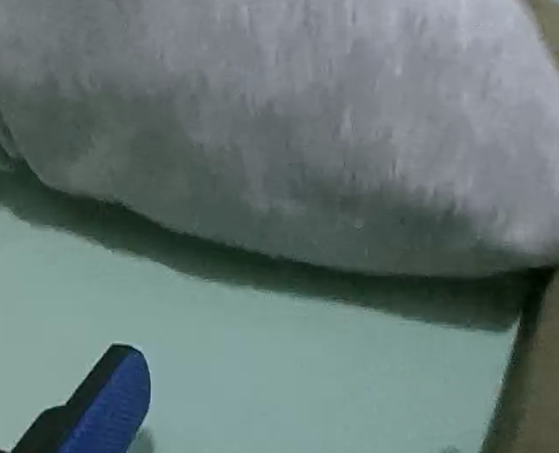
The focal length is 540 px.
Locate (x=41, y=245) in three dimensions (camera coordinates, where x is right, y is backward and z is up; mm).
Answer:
(-103, -215, -9)

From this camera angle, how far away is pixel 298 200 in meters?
0.162

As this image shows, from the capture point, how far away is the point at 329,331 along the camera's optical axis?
194 millimetres

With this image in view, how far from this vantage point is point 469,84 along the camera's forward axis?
0.143 metres

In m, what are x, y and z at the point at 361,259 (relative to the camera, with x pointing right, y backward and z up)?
(0.027, -0.177, -0.011)

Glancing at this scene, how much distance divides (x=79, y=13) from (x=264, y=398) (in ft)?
0.450

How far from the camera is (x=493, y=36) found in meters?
0.146

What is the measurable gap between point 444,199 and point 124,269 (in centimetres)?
12.8

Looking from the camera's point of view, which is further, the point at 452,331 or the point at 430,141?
the point at 452,331

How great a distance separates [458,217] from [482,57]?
1.91 inches

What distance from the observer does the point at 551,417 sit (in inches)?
5.67

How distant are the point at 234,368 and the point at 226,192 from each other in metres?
0.064

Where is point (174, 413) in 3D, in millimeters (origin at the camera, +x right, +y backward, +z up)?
(-37, -175, -64)

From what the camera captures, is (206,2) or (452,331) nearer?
(206,2)

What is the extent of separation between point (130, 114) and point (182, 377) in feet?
0.298

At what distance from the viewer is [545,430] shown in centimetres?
14.1

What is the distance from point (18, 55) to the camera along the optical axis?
15.0 cm

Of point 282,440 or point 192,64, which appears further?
point 282,440

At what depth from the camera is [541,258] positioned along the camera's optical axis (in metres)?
0.157

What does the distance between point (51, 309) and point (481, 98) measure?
0.173m

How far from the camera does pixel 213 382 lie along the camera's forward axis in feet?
0.597
